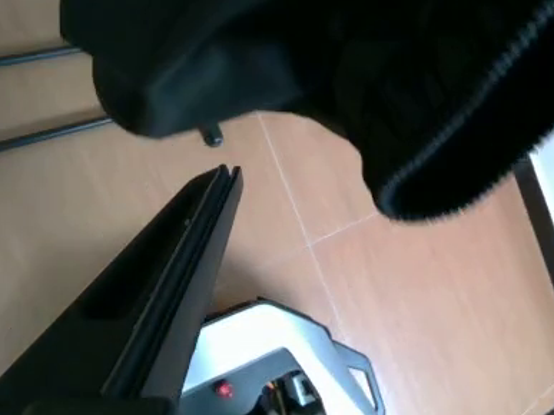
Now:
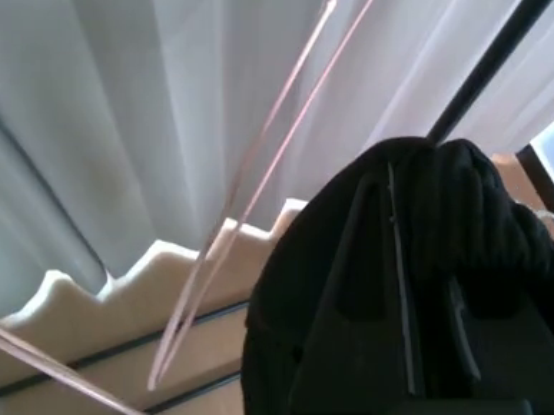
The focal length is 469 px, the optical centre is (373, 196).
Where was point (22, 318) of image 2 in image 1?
out of view
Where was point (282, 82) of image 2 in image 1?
out of view
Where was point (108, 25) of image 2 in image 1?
out of view
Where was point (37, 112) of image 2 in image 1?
out of view
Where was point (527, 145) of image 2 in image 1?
out of view
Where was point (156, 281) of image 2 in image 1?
out of view
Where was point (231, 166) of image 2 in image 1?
out of view
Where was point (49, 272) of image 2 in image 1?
out of view
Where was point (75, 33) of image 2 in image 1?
out of view
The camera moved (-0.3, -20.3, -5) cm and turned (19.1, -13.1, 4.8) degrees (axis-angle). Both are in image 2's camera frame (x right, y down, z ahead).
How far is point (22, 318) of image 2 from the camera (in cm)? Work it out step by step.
In image 1: out of view, so can't triangulate
Estimated depth ≈ 108.3 cm
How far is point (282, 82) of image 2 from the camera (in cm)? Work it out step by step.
In image 1: out of view, so can't triangulate
Estimated depth ≈ 79.3 cm
